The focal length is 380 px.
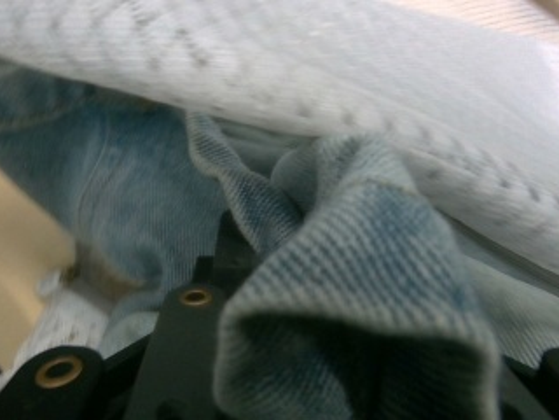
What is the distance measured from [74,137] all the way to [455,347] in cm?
12.4

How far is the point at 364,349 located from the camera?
0.062 meters

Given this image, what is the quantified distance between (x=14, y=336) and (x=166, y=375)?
0.138 metres

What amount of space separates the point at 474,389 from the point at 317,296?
2.5 centimetres

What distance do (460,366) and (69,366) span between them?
61 millimetres

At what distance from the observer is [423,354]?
59 mm

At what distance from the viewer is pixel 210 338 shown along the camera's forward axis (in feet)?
0.212

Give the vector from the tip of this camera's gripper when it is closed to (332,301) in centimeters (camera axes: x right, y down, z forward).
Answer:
(0.8, 0.7, -5.7)

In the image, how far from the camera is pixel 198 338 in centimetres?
6.4

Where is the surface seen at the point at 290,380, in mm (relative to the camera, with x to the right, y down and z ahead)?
(2, 27, 61)

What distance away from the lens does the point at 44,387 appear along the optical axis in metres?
0.055

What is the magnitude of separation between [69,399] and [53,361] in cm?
1.1

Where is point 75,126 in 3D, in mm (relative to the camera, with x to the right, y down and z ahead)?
(-69, -28, 123)

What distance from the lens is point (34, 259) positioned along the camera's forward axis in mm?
166

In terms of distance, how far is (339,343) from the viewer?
0.062 m

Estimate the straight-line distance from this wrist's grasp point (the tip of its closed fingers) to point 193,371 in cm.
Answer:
5.9

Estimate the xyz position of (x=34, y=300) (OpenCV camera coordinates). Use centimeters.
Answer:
(-10.9, 4.0, 15.9)

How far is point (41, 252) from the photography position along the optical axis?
16.7 centimetres

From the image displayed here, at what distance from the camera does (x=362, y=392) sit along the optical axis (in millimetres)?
64
